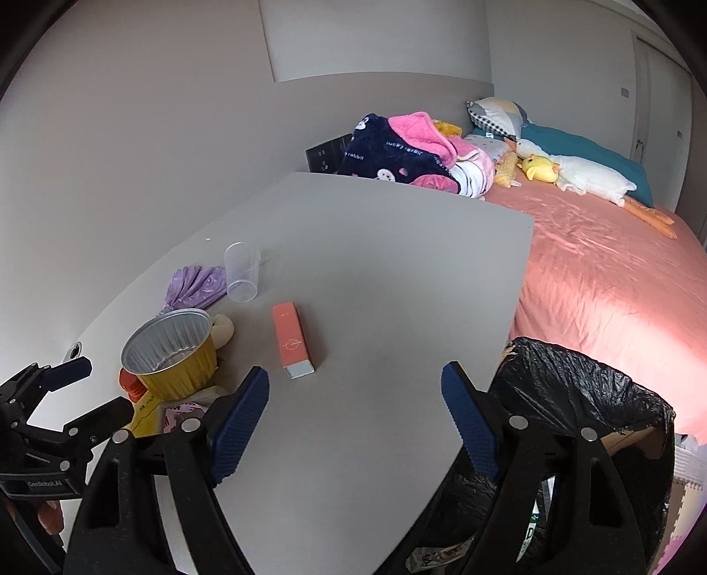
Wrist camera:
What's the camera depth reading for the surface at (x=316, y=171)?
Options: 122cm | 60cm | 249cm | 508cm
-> 60cm
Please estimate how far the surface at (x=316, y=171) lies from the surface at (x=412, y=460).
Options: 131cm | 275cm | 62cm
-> 62cm
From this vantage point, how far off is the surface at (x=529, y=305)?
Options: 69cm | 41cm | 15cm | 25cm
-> 69cm
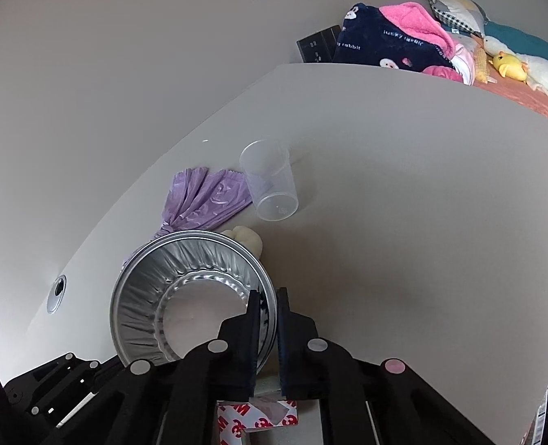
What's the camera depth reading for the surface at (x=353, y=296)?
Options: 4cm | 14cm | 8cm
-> 14cm
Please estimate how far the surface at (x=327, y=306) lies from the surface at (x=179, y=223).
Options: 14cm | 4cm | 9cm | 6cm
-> 14cm
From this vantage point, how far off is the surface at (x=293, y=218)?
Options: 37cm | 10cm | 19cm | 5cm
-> 19cm
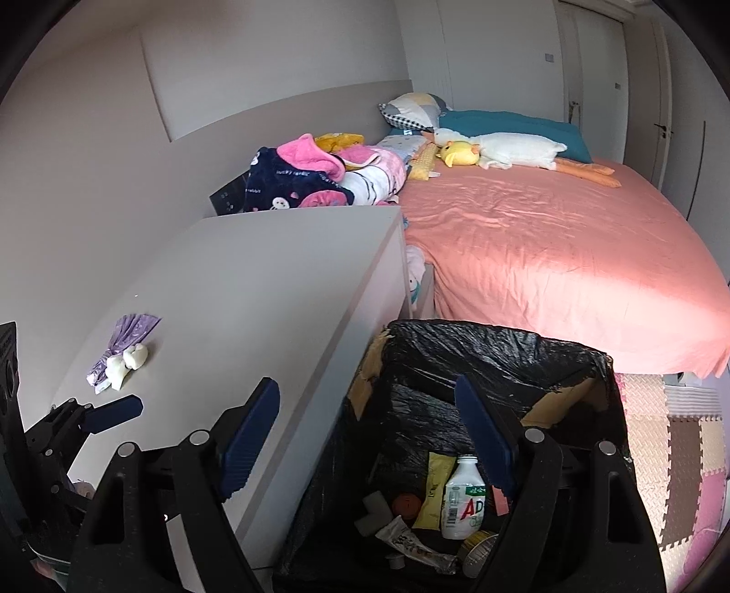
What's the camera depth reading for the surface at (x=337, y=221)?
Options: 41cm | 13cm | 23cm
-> 41cm
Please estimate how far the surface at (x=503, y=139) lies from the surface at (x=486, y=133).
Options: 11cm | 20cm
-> 20cm
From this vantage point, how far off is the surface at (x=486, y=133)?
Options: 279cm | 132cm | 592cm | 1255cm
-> 132cm
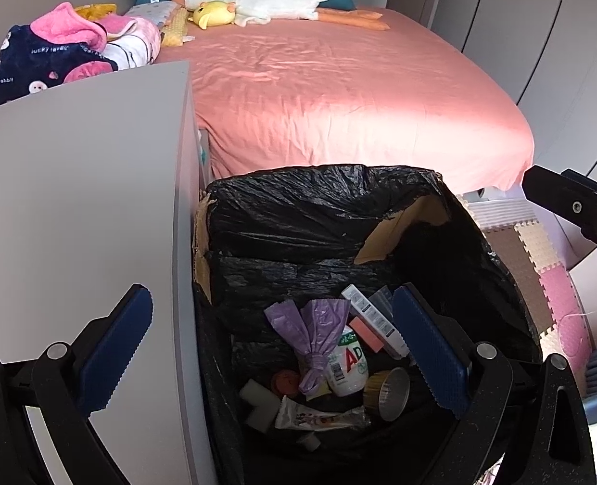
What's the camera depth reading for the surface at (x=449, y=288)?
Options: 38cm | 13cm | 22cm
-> 38cm
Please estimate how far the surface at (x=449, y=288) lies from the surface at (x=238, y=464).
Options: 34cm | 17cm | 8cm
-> 34cm
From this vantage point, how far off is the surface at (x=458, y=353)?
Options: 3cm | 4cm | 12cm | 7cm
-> 7cm
